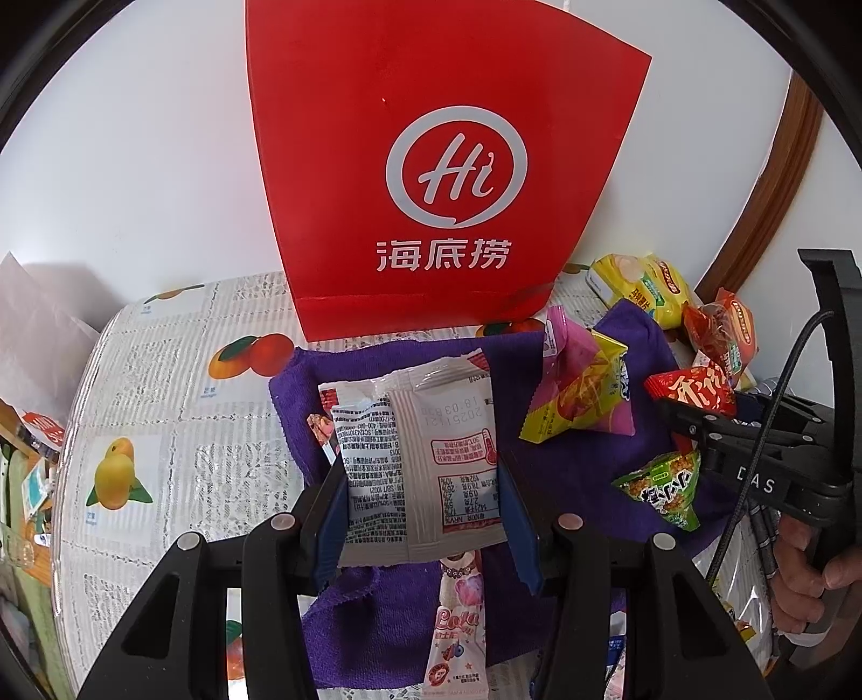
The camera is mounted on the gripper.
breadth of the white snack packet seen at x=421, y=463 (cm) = 5.1
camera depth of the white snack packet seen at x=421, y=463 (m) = 0.107
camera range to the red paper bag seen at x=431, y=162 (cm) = 15.7
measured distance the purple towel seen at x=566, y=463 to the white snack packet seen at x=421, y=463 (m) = 0.162
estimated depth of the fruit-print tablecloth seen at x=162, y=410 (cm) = 21.6
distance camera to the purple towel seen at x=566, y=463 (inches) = 8.8
